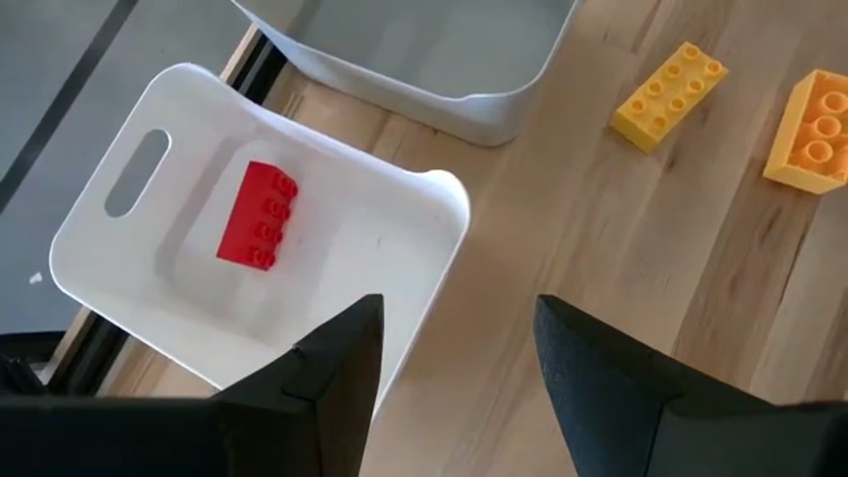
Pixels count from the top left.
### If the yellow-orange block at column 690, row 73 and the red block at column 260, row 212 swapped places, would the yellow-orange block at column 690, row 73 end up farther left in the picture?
yes

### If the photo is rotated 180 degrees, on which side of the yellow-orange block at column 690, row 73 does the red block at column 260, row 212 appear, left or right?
right

